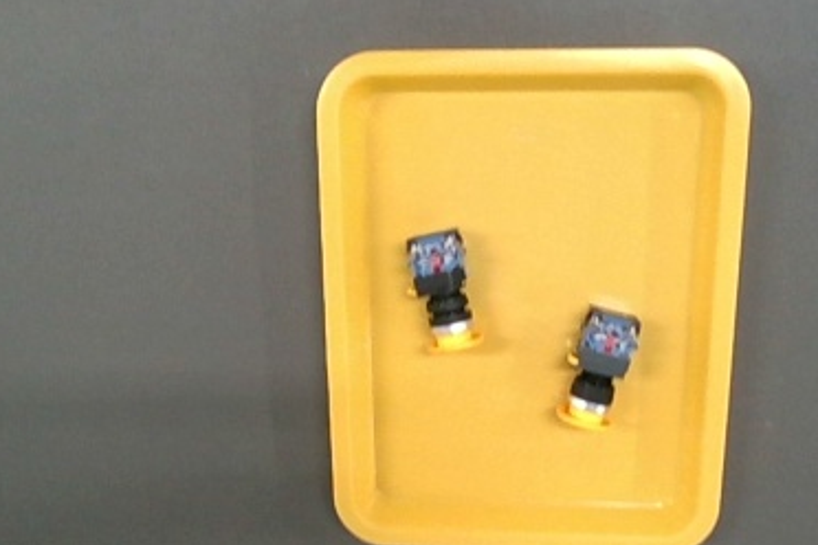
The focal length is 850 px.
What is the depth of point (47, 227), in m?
0.600
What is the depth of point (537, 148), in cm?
55.1
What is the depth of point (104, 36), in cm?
56.3
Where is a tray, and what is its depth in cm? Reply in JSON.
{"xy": [522, 150], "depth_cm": 55.2}
